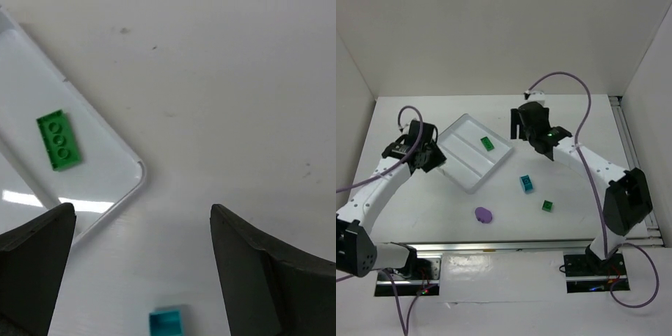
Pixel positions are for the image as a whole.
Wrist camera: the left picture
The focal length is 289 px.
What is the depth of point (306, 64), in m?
0.333
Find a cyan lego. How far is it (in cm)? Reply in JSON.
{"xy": [168, 331], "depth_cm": 27.2}
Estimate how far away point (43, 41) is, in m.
0.351
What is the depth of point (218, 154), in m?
0.324
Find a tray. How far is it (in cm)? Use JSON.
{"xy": [142, 168], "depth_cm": 31.8}
